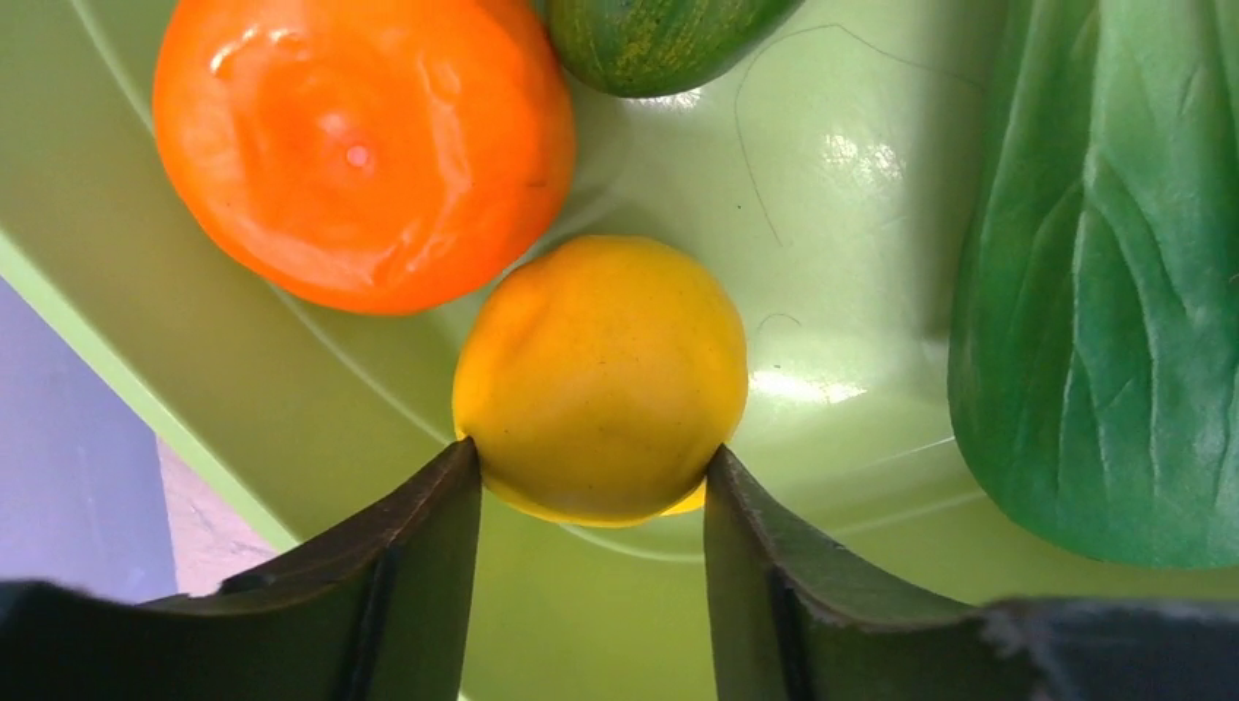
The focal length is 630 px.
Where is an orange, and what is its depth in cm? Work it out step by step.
Pixel: (367, 142)
Edges: (161, 156), (573, 156)
Size in pixels = 573 - 161 = 412 px
True size ≈ 8.0 cm
Distance from the camera = focal length · true size / size in pixels = 630 · 8.0 / 412 = 12.2 cm
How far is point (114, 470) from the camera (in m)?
0.26
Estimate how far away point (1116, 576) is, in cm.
14.3
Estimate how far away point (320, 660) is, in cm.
6.5
